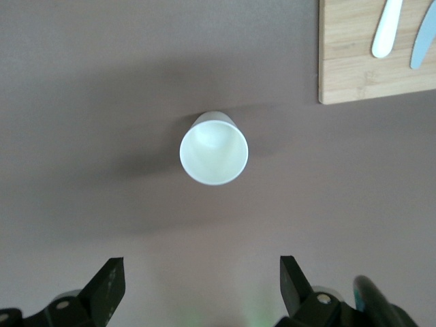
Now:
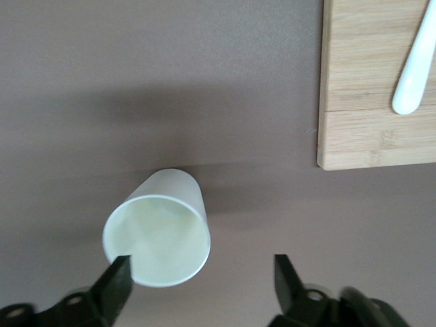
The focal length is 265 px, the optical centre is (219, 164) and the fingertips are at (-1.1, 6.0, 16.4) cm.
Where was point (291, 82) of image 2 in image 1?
[298, 40]
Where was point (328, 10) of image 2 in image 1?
out of view
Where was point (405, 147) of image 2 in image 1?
[383, 83]
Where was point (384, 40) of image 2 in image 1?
[364, 2]
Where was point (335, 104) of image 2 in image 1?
[330, 54]
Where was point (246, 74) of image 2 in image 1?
[264, 36]
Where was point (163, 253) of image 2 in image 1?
[214, 167]
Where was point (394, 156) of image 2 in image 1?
[375, 90]
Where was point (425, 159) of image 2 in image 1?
[398, 91]
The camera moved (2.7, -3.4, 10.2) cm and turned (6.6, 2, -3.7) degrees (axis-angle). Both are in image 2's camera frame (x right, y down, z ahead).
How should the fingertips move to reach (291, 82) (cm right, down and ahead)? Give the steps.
In image 1: (298, 40)
Lens distortion: small
Corrected for the turn = (298, 40) rotated by (-6.6, -2, 3.7) degrees = (291, 81)
Disparity in y = 81 - 82 = -1 px, too small to triangulate
Estimated depth ~ 23.0 cm
Right of the camera = (x - centre x) * depth / focal length = (291 - 219) * 23.0 / 265 = 6.2 cm
Down from the camera = (y - centre y) * depth / focal length = (82 - 164) * 23.0 / 265 = -7.1 cm
From the fingertips = (right, down, depth) - fingertips = (6.2, -7.1, 23.0) - (-1.1, 6.0, 16.4) = (7.3, -13.1, 6.6) cm
Would the fingertips close on that exact spot? no
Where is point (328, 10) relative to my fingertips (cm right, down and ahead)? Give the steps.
In image 1: out of view, so can't triangulate
Estimated depth ~ 20.4 cm
Right of the camera ~ 8.5 cm
Down from the camera ~ -12.0 cm
From the fingertips = (right, down, depth) - fingertips = (8.5, -12.0, 20.4) - (-1.1, 6.0, 16.4) = (9.6, -18.0, 4.0) cm
Would the fingertips close on that exact spot? no
